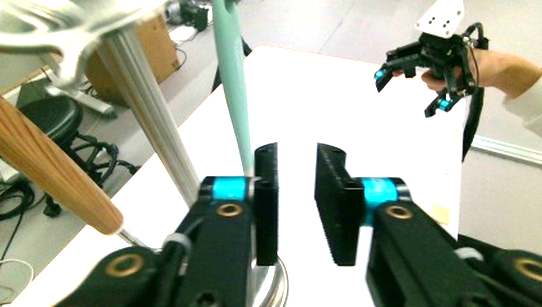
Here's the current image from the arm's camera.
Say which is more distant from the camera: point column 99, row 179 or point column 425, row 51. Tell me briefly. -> point column 99, row 179
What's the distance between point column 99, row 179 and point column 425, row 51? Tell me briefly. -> Somewhere around 139.9 centimetres.
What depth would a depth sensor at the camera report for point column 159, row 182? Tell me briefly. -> Point column 159, row 182 sits about 54.6 centimetres away.
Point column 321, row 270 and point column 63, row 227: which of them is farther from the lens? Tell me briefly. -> Point column 63, row 227 is more distant.
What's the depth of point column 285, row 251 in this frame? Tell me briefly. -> The depth is 43.2 centimetres.
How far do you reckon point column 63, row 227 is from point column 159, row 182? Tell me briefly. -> It comes to 100.3 centimetres.
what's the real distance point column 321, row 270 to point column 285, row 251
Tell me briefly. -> Looks like 6.0 centimetres.
